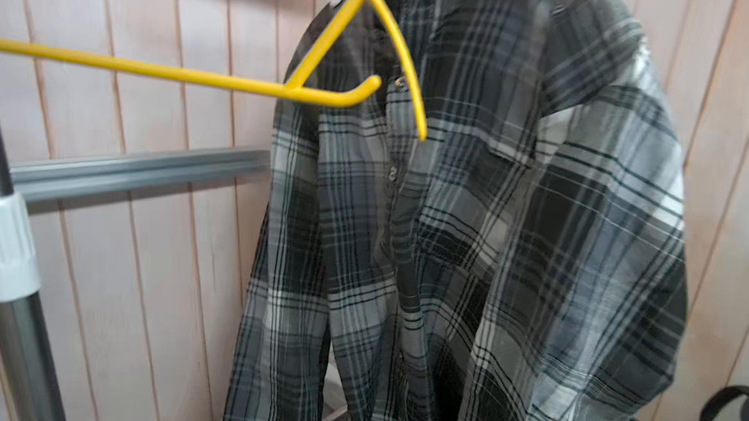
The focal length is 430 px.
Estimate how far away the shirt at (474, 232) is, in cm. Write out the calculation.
True span ≈ 38.9 cm
Edge pixels: (270, 197), (684, 268)
Span in the image = sqrt((684 - 270)^2 + (268 - 197)^2) = 420 px
Depth = focal length * true span / span in the image = 430 * 38.9 / 420 = 39.8 cm
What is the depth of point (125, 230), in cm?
49.6
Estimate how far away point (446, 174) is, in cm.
37.7
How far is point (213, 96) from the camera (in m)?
0.527
